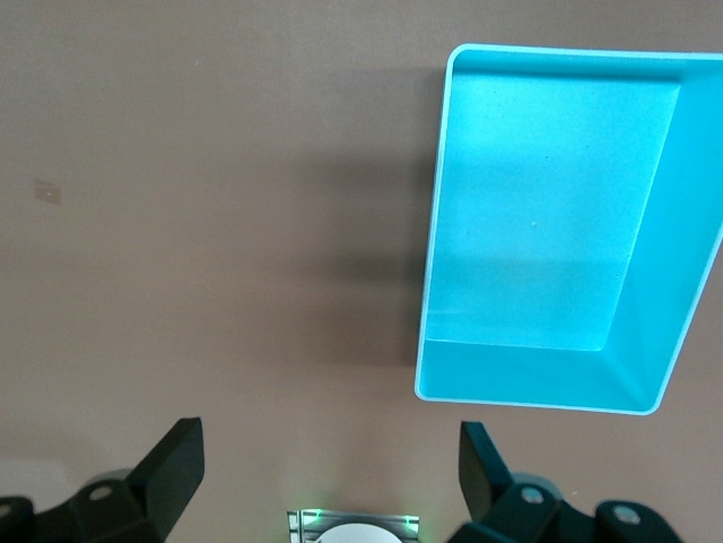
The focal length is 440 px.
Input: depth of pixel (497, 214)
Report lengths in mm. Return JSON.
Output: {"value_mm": 468}
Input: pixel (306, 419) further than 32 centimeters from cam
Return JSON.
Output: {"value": true}
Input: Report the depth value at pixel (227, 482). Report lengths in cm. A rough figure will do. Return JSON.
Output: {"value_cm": 64}
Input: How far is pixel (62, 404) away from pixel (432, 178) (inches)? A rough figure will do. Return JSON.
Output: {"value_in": 23}
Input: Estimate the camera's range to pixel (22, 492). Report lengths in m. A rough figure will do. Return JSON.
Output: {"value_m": 0.67}
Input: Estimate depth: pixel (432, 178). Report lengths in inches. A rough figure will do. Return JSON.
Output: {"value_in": 18}
